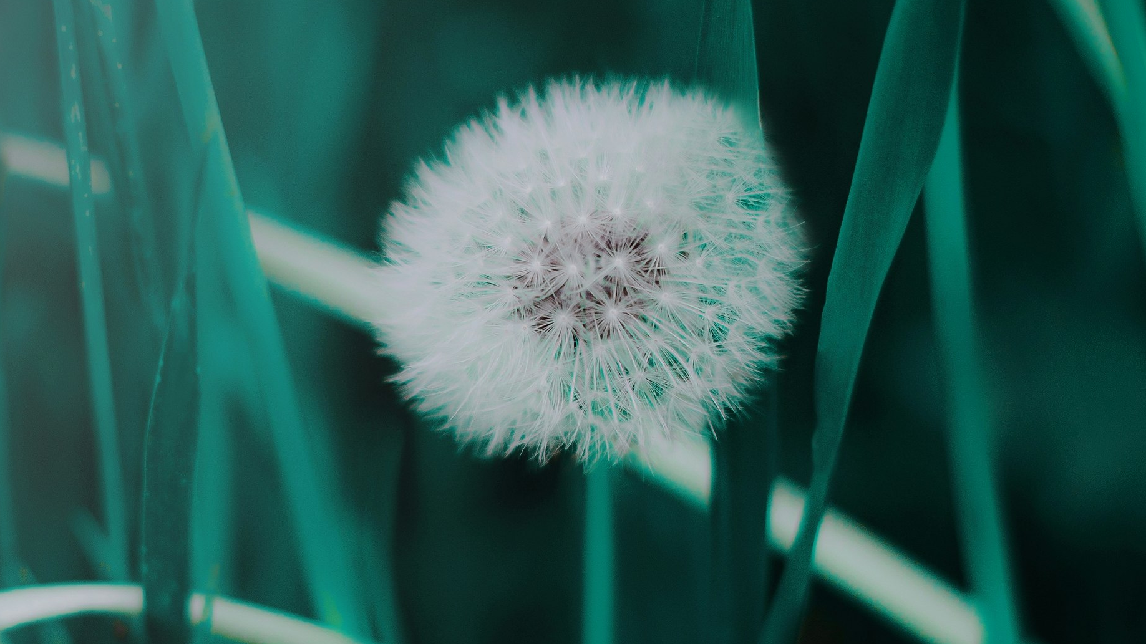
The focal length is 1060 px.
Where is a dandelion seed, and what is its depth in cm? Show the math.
Location: (589, 269)
Endpoints: (387, 345), (788, 196)
Size in pixels = √((788 - 387)² + (345 - 196)²) = 428 px
True size ≈ 4.5 cm
Depth = focal length × true size / size in pixels = 1060 × 4.5 / 428 = 11.1 cm
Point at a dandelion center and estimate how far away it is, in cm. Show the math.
Location: (587, 277)
Endpoints: (513, 303), (664, 252)
Size in pixels = √((664 - 513)² + (303 - 252)²) = 159 px
True size ≈ 1.7 cm
Depth = focal length × true size / size in pixels = 1060 × 1.7 / 159 = 11.3 cm
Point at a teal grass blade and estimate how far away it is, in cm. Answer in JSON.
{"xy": [866, 265], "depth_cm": 10.3}
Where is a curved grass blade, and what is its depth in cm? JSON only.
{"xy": [214, 131], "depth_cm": 11.5}
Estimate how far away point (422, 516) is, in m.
0.120
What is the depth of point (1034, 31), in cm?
11.0
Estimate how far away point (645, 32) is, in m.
0.114
